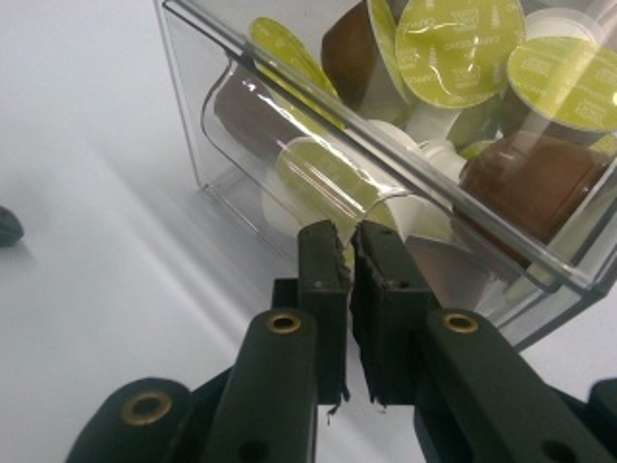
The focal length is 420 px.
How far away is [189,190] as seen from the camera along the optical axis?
22.5cm

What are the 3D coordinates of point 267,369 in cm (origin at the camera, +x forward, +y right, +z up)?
(6.1, -0.6, -2.0)

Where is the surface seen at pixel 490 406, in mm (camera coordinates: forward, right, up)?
(54, 23, -22)

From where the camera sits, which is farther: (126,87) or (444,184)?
(126,87)

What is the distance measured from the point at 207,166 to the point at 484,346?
175 millimetres

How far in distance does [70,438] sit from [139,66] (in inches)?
8.89

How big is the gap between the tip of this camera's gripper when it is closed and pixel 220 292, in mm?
99

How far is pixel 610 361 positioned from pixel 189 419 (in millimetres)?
206

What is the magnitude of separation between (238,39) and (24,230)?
0.164 metres

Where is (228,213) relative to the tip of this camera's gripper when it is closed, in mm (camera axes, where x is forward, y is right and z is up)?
(107, -50, 16)

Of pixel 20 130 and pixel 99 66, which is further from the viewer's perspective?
pixel 99 66

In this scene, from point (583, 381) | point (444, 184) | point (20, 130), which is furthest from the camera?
point (20, 130)

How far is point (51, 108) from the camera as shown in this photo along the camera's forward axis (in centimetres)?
25.3

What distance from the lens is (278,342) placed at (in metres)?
0.066

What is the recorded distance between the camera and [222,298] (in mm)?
193

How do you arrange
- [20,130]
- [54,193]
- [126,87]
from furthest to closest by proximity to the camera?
[126,87] → [20,130] → [54,193]

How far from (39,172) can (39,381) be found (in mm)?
115

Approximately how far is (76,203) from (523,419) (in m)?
0.224

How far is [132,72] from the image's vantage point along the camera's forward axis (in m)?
0.276

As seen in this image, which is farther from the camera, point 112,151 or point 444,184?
point 112,151

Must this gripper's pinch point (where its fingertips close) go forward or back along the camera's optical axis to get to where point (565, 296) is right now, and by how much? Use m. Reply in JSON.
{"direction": "back", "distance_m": 0.026}

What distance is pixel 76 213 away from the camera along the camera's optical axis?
213 mm

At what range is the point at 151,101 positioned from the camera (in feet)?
0.858

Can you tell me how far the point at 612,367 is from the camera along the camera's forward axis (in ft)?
0.617

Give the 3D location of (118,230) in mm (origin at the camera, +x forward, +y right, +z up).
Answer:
(209, -95, 0)

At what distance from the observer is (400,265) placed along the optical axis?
0.082 meters

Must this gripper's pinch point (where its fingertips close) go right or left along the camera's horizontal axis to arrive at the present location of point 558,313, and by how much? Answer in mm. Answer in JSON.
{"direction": "right", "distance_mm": 46}
